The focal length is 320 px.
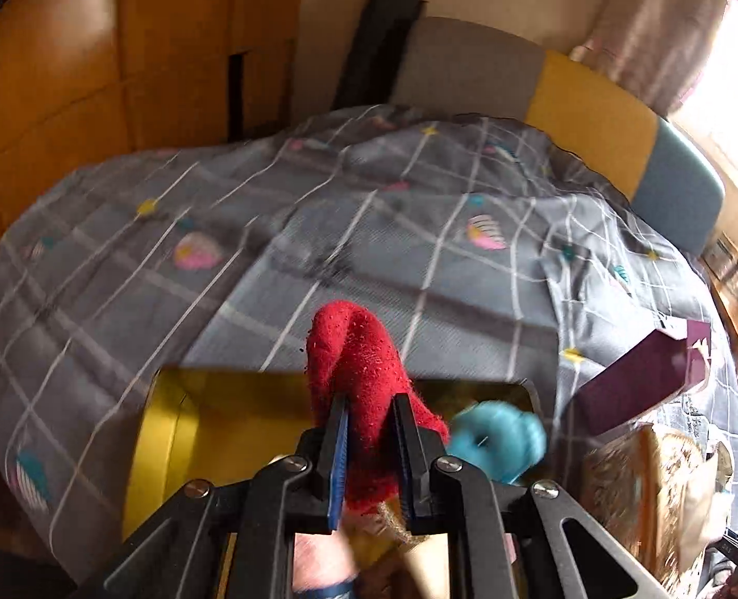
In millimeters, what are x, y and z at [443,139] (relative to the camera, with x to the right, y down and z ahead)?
(144, -314, 558)

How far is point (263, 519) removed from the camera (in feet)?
0.174

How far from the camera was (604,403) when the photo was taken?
0.794 ft

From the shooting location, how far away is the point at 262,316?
0.291 meters

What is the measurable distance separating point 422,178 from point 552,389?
0.364 m

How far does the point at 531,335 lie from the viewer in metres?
0.304

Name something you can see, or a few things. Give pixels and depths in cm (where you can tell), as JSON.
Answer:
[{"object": "yellow box", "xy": [169, 421], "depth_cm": 19.6}, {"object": "red sock", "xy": [356, 364], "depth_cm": 12.0}, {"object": "light blue soft ball", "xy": [502, 439], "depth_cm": 16.5}, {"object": "grey checked bedspread", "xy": [378, 244], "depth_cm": 37.1}, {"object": "gold patterned lid", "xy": [652, 483]}, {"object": "dark purple carton", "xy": [642, 386]}]

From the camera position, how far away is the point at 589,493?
17.5cm

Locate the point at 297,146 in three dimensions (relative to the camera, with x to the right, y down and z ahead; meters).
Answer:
(-0.122, -0.262, 0.493)

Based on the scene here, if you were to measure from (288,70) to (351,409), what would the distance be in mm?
1337

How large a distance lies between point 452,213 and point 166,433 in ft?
1.330

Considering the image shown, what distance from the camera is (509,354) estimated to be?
29.6 cm

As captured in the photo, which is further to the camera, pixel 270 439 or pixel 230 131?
pixel 230 131

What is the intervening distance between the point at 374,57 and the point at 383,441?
104.2 centimetres

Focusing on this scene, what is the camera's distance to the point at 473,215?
0.416 metres

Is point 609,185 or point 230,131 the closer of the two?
point 609,185

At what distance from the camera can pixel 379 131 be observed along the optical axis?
64.2 cm

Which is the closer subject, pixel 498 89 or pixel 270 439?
pixel 270 439
